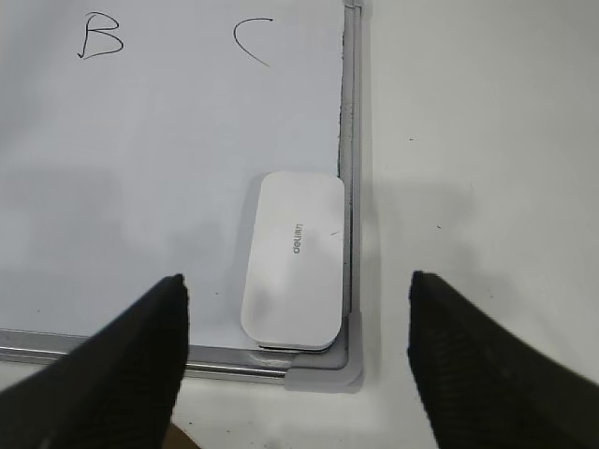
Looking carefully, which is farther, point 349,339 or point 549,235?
point 549,235

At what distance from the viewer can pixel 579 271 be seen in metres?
0.348

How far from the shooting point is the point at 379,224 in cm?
36.7

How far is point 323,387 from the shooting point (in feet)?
0.940

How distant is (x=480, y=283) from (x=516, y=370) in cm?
28.6

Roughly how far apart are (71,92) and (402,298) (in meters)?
0.358

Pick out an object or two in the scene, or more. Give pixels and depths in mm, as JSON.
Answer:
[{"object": "eraser", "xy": [296, 261], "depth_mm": 301}]

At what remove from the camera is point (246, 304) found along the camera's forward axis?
28.9 centimetres

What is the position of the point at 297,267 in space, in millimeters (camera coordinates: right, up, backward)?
(-3, -39, -299)

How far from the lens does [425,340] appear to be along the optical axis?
0.106m

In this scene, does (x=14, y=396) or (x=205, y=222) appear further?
(x=205, y=222)

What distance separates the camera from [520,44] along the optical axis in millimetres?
505

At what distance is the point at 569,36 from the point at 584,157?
0.183m

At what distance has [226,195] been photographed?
1.222 ft

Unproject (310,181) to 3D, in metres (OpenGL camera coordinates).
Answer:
(0.006, 0.019, -0.341)

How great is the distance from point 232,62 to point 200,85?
4.6 cm

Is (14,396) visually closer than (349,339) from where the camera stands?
Yes

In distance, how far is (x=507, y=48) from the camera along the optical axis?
50.2 cm
